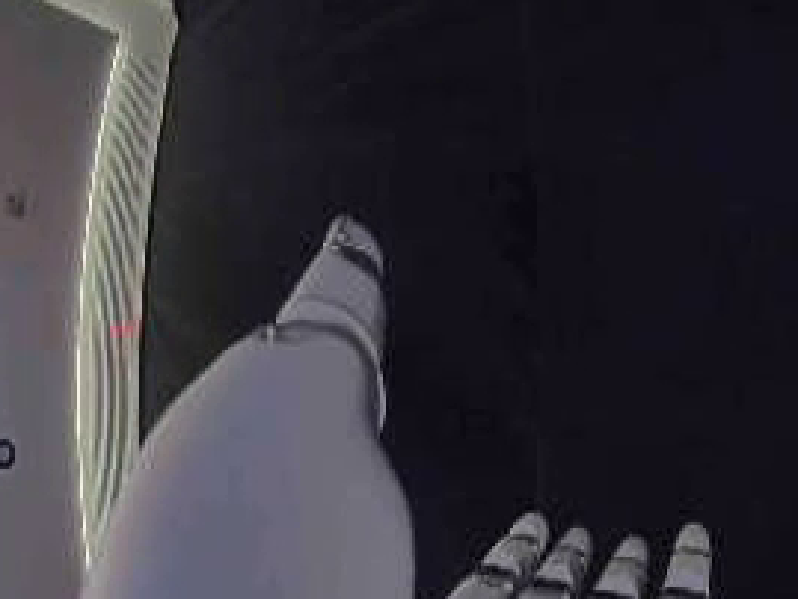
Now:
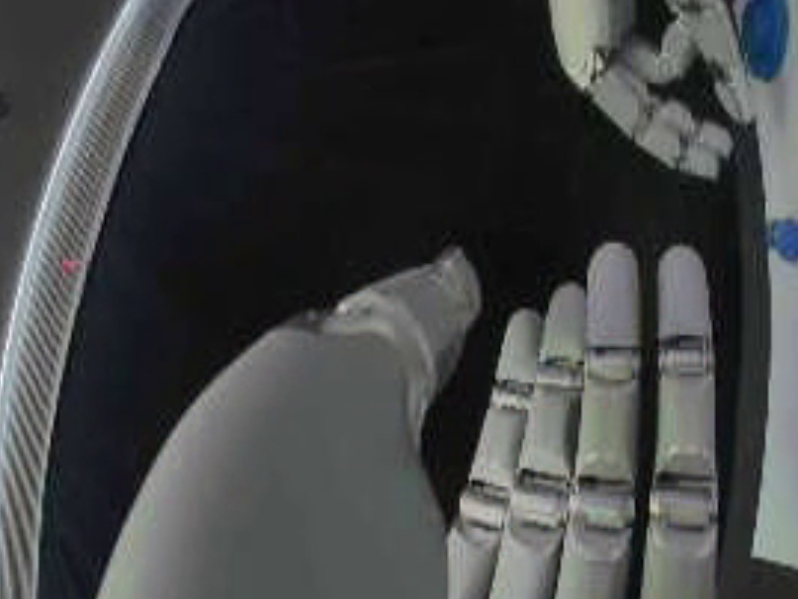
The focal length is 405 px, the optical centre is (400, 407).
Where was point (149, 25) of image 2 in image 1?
[142, 70]
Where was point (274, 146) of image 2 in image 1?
[295, 148]
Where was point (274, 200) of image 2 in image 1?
[308, 204]
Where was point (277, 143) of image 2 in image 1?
[297, 144]
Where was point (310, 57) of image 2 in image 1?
[309, 42]
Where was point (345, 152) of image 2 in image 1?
[371, 130]
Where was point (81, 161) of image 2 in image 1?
[110, 227]
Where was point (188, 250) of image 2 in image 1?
[232, 282]
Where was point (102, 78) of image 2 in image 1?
[110, 140]
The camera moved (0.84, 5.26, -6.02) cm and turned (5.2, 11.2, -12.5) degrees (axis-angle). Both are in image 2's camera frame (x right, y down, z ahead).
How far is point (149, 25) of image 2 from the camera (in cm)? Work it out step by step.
In image 1: (142, 70)
Lens distortion: too large to triangulate
Depth ≈ 136.0 cm
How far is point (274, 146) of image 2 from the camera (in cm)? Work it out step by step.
In image 1: (295, 148)
Lens distortion: too large to triangulate
Depth ≈ 86.0 cm
